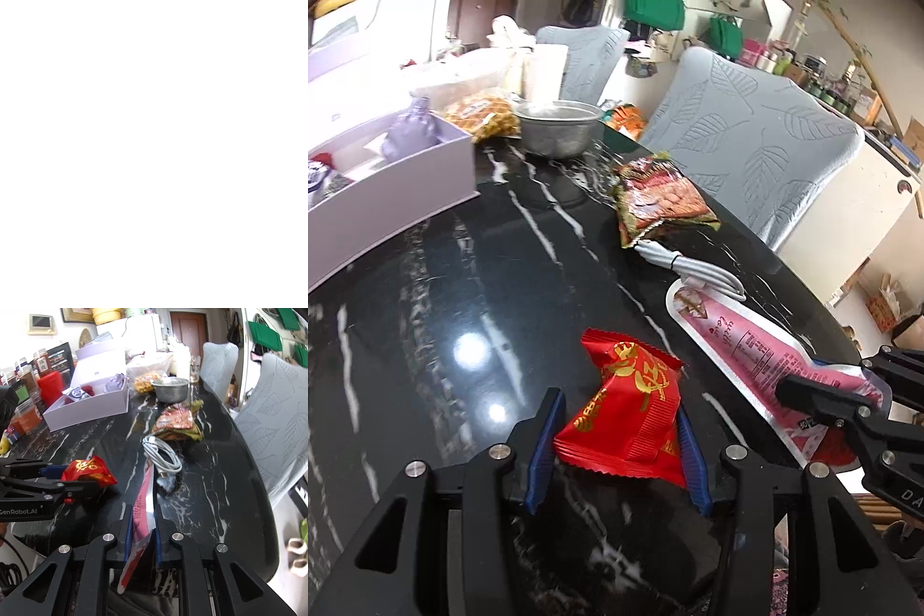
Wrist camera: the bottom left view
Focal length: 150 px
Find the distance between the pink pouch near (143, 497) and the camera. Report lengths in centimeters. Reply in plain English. Seen from the camera, the pink pouch near (143, 497) lies at a depth of 12.3 centimetres.
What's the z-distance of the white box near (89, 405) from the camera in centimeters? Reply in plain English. The white box near (89, 405) lies at roughly 29.8 centimetres from the camera.
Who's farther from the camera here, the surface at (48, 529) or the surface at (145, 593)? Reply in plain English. Of the two, the surface at (48, 529) and the surface at (145, 593), the farther is the surface at (48, 529).
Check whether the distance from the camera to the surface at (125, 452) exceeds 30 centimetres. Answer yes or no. No.
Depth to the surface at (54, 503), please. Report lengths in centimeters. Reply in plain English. The surface at (54, 503) appears at a camera distance of 8.9 centimetres.
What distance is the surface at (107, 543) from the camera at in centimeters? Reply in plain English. In camera coordinates, the surface at (107, 543) has a depth of 6.8 centimetres.
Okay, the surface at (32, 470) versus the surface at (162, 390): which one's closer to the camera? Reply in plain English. The surface at (32, 470) and the surface at (162, 390) differ in depth, and the closer of them is the surface at (32, 470).
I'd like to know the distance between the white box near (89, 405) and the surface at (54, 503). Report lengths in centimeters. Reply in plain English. The direct distance between the white box near (89, 405) and the surface at (54, 503) works out to 27.6 centimetres.
